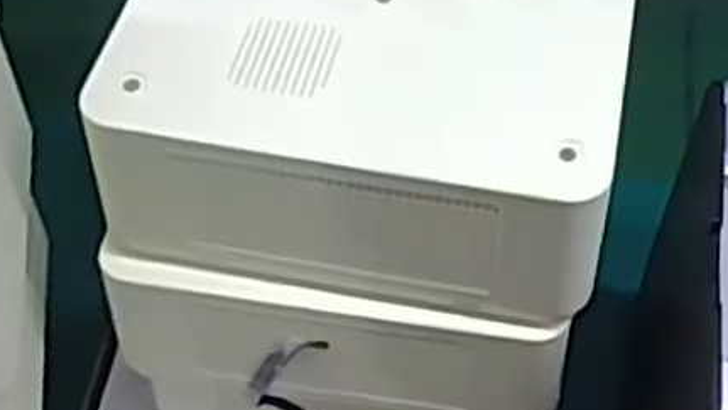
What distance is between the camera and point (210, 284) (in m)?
0.341

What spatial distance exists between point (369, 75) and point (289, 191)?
0.038 metres

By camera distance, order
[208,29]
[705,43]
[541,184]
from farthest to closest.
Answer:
1. [705,43]
2. [208,29]
3. [541,184]

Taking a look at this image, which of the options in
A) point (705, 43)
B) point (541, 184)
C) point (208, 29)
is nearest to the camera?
point (541, 184)

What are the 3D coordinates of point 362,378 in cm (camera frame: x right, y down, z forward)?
(0.0, 5.3, 35.4)

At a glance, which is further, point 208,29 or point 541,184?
point 208,29

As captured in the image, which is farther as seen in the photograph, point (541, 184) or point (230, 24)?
point (230, 24)

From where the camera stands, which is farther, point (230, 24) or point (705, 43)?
point (705, 43)

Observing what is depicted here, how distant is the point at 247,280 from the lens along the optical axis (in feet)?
1.107

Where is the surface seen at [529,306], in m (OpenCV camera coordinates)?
(0.046, 0.028, 0.321)

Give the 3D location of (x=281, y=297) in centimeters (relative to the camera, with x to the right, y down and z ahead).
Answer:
(-2.4, 2.7, 33.8)

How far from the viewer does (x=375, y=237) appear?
31.4 centimetres

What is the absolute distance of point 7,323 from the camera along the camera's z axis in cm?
30.7

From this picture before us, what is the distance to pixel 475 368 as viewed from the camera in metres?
0.346

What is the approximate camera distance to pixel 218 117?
0.304 m

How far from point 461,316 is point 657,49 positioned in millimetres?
296

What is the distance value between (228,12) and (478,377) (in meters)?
0.128

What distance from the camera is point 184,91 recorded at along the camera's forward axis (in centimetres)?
30.9

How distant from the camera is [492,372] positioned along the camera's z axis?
1.141 ft

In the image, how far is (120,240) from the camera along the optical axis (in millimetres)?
343

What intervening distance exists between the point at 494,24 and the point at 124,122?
4.14 inches

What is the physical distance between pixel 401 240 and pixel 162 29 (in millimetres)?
86

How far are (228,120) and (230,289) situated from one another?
59mm
